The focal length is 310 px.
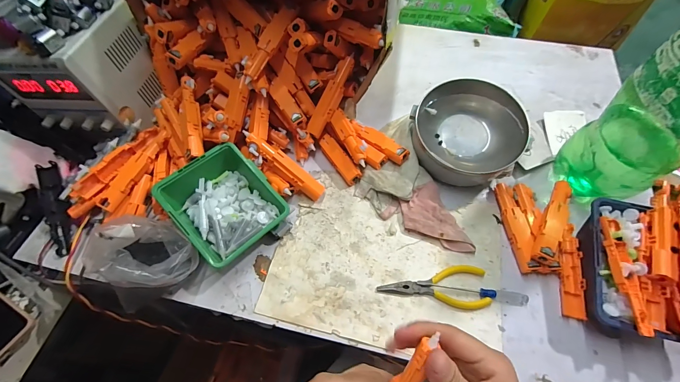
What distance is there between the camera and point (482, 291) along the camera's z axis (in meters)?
0.365

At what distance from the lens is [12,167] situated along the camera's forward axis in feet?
1.239

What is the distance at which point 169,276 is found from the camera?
13.02 inches

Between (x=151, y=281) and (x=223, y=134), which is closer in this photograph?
(x=151, y=281)

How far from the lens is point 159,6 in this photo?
411 mm

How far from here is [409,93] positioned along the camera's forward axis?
53.3 cm

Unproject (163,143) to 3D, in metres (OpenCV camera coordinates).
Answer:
(-0.234, -0.063, 0.410)

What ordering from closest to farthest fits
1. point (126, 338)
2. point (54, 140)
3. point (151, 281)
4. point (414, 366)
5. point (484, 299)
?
point (414, 366) < point (151, 281) < point (484, 299) < point (54, 140) < point (126, 338)

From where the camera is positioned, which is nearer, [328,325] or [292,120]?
[328,325]

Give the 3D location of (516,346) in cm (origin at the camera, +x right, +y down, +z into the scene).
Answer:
(19.5, 17.2, 34.1)

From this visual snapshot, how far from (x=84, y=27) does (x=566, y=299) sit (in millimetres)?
643

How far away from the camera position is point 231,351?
88.7 centimetres

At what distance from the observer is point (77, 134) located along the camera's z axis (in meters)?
0.411

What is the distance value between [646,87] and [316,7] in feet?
1.253

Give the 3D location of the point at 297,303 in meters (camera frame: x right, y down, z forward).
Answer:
(-0.049, 0.131, 0.360)

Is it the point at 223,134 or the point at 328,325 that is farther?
the point at 223,134

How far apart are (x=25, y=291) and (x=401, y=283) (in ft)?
1.492

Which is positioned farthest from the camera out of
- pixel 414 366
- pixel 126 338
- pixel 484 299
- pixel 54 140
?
pixel 126 338

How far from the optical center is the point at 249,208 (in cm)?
39.9

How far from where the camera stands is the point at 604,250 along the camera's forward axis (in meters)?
0.336

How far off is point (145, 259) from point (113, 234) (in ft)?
0.172

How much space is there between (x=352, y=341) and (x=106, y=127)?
0.402 metres

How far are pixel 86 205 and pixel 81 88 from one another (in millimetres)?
138
